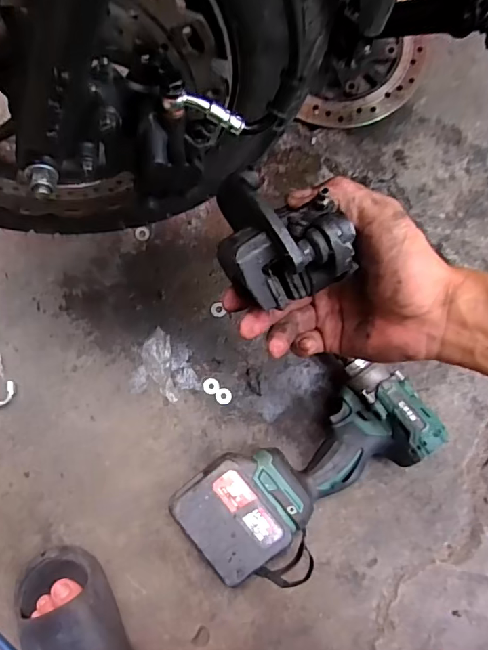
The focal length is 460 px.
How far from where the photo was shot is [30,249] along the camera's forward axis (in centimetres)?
57.2

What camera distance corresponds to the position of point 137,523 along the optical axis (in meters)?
0.499

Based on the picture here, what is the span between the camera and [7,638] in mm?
445

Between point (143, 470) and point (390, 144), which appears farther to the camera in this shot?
point (390, 144)

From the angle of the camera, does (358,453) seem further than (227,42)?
Yes

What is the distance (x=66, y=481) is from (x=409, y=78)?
2.125 ft

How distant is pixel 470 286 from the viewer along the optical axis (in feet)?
0.988

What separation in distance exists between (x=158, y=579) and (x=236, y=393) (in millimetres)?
239

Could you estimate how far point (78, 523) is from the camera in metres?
0.493

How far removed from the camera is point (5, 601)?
1.501 feet

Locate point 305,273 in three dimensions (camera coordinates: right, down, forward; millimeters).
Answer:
(35, -29, 301)

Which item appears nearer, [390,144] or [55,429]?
[55,429]

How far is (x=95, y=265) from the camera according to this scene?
0.574 meters

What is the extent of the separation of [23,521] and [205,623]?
9.73 inches

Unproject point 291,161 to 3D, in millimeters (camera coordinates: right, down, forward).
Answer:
(53, -194, 628)

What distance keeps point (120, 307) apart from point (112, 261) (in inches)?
2.29

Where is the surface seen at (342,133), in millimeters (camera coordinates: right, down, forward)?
(115, -229, 647)

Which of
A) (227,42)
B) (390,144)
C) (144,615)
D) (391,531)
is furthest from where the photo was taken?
(390,144)

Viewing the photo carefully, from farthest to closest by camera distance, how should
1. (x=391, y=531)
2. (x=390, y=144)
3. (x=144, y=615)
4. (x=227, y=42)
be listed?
(x=390, y=144)
(x=391, y=531)
(x=144, y=615)
(x=227, y=42)

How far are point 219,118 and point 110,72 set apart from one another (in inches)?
2.80

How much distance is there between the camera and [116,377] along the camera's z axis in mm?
543

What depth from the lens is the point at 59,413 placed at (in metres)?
0.527

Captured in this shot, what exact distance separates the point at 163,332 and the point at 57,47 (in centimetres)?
34.2
